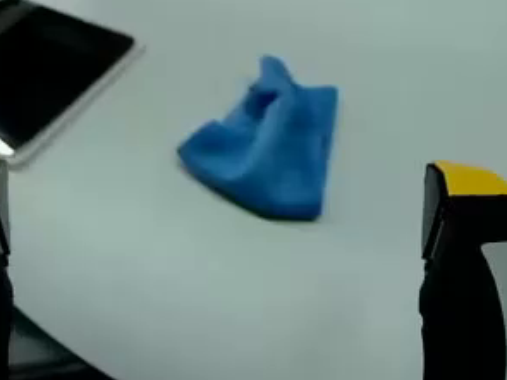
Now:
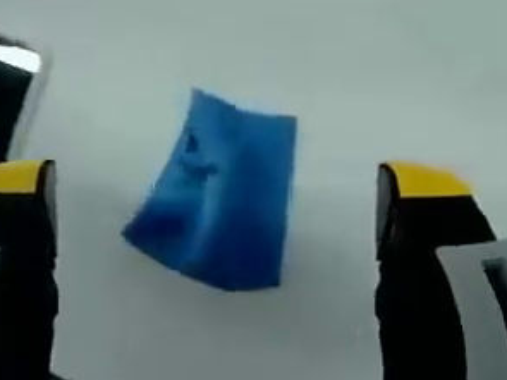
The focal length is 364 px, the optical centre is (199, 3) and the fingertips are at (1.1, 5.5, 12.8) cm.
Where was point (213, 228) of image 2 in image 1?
[265, 153]
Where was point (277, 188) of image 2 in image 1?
[321, 134]
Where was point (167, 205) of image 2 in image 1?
[225, 130]
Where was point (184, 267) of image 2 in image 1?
[232, 185]
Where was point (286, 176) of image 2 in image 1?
[329, 128]
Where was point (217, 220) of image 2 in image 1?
[269, 142]
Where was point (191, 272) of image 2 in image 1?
[236, 194]
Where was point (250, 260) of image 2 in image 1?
[294, 191]
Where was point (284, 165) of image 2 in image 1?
[328, 120]
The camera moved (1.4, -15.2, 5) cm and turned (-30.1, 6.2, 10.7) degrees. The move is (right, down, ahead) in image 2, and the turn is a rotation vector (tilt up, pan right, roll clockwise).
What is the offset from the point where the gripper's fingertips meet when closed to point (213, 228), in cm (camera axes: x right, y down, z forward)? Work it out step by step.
Match in image 1: (265, 153)
Lens distortion: too large to triangulate
Depth: about 16.6 cm
Right of the camera: about 0.7 cm
Down from the camera: about 11.9 cm
From the fingertips = (right, down, depth) - fingertips = (0.7, 11.9, 16.6) - (1.1, 5.5, 12.8) = (-0.4, 6.4, 3.8) cm
Is that point where the fingertips would close? no
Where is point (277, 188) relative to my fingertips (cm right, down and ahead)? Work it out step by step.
Match in image 1: (321, 134)
Lens distortion: large, but it mostly cancels out here
Without the rotation = (321, 134) rotated by (30.1, -6.2, -10.7) degrees = (278, -83)
Disparity in y = -83 - 188 = -271 px
Pixels from centre = -83 - 3 = -86 px
Depth = (focal length * move down - pixels from centre * move ahead) / disparity = (364 * (-15.2) - (-86) * 5) / (-271) = (-5532.8 - (-430)) / (-271) = -5102.8 / (-271) = 18.8 cm
Right of the camera: about 4.5 cm
Down from the camera: about 10.7 cm
From the fingertips = (right, down, depth) - fingertips = (4.5, 10.7, 18.8) - (1.1, 5.5, 12.8) = (3.4, 5.2, 6.0) cm
Is that point where the fingertips would close? no
